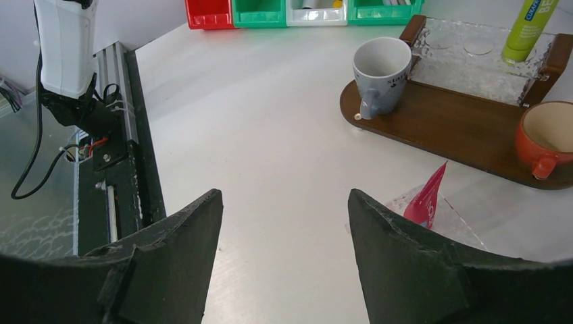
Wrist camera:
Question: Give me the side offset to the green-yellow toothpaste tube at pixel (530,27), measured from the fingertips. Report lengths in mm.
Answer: Right by 276 mm

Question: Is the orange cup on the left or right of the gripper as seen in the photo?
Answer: Right

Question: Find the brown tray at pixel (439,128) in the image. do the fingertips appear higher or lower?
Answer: Lower

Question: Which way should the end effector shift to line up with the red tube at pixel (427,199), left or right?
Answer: Right

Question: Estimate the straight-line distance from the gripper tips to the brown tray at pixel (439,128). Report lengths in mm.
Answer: 314 mm

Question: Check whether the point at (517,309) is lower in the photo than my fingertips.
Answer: Yes

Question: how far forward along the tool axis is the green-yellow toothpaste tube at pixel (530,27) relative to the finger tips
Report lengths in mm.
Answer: 243 mm

